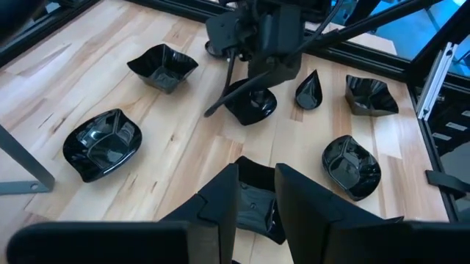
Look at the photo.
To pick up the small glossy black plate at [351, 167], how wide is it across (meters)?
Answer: 0.085
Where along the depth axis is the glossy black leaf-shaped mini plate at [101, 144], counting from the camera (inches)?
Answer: 11.7
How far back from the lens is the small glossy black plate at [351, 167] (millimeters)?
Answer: 341
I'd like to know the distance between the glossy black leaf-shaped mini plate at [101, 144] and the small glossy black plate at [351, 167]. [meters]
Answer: 0.339
